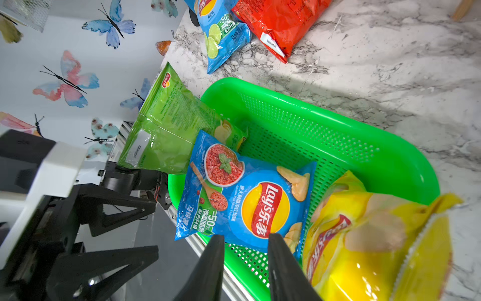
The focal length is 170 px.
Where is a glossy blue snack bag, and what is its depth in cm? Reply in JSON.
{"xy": [246, 199], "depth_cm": 23.4}
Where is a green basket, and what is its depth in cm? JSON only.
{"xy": [298, 134], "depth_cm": 32.5}
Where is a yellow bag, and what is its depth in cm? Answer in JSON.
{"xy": [378, 251], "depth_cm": 11.0}
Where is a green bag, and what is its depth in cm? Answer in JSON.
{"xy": [174, 114], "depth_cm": 26.1}
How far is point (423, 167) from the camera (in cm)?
17.9
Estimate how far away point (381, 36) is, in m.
0.30
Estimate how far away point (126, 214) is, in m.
0.20
